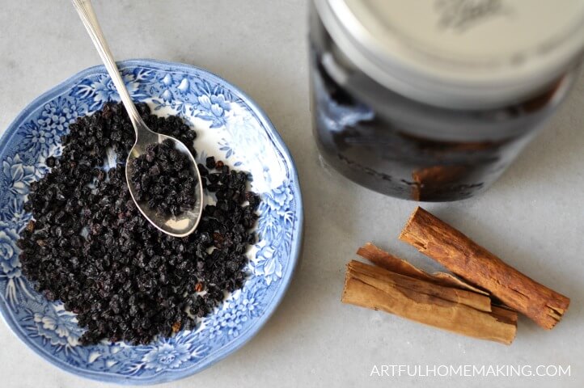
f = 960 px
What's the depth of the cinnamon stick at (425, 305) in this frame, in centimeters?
roughly 41.5 cm
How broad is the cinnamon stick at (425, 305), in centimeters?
roughly 1.7 cm
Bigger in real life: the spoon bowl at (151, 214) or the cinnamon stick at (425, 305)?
the cinnamon stick
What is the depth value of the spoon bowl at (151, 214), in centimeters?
roughly 42.5 cm
